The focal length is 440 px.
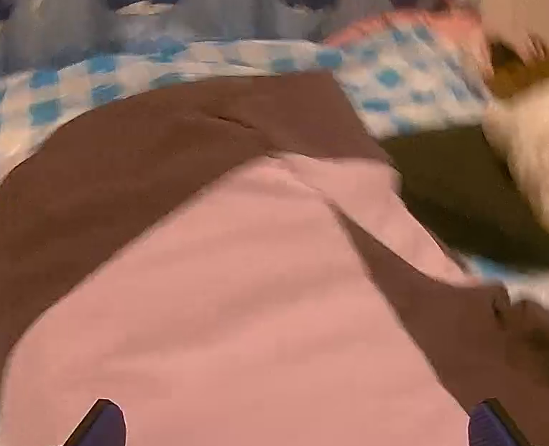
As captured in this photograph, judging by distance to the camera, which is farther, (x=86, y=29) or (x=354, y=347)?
(x=86, y=29)

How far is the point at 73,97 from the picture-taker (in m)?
0.687

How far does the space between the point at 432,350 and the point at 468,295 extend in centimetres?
4.1

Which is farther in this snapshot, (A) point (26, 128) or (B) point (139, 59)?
(B) point (139, 59)

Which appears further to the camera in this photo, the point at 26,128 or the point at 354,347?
the point at 26,128

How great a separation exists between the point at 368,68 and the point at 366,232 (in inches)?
34.21

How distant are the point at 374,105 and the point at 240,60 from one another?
287 mm

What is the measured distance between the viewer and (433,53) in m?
1.034

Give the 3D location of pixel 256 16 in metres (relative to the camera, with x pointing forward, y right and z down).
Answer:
(1.009, -0.047, -0.510)

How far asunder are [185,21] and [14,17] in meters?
0.396

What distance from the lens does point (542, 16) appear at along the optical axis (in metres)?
1.182

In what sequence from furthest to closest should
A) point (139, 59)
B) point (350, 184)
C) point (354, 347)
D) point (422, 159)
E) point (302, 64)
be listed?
point (302, 64) > point (139, 59) > point (422, 159) > point (350, 184) > point (354, 347)

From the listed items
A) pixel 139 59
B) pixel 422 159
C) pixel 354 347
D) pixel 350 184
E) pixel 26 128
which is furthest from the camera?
pixel 139 59

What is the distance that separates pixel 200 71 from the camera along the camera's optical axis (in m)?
0.772

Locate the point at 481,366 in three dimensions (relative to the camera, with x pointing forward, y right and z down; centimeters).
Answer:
(16.5, 8.7, 5.9)

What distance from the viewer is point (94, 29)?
2.895 ft

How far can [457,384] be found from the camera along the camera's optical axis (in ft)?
0.514

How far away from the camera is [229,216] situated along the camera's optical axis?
199 mm

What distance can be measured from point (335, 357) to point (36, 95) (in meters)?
0.740

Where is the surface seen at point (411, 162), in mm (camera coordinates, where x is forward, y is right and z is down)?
(470, 149, -69)

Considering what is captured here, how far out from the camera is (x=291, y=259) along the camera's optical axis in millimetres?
186

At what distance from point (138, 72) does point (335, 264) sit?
0.684 metres

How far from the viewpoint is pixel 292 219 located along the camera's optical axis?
0.198 m
